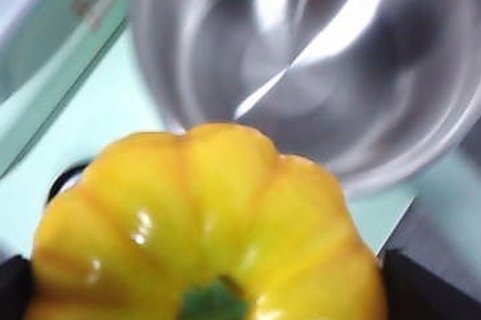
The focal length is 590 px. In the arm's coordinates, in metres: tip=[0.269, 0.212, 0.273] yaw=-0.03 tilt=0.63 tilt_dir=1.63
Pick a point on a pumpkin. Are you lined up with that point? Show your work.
Pumpkin: pixel (202, 266)
Where the gripper would land if lowered straight down: (208, 273)
Offset right in the image ≈ 0.000 m
Offset up in the image ≈ 0.001 m
Image right, in the arm's axes = (cos(yaw), sin(yaw)) = (cos(-0.03), sin(-0.03)) = (1.000, -0.030)
Image up, in the arm's axes = (-sin(yaw), cos(yaw)) = (0.030, 1.000)
Move = offset right × image right + offset up × image up = 0.000 × (1.000, -0.030) + 0.001 × (0.030, 1.000) = (0.000, 0.001) m
Target = tip + move = (0.269, 0.212) + (0.000, 0.001) = (0.269, 0.213) m
Length of the move = √(0.000² + 0.001²) = 0.001 m
Lined up (within 0.02 m)? 0.001 < 0.02, so yes
